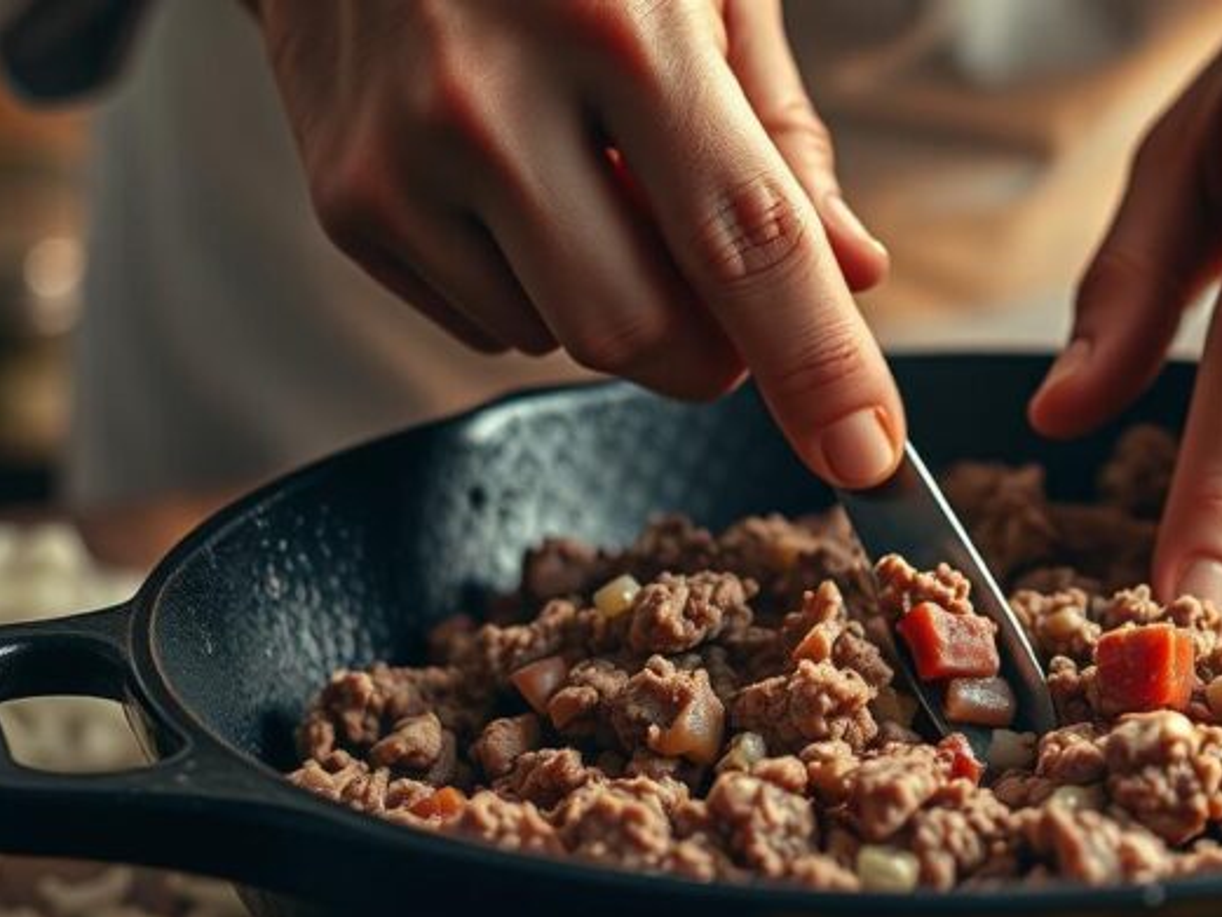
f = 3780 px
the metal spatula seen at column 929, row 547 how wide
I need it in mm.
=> About 23 millimeters.
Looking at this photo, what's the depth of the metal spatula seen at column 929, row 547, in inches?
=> 26.8 inches from the camera.
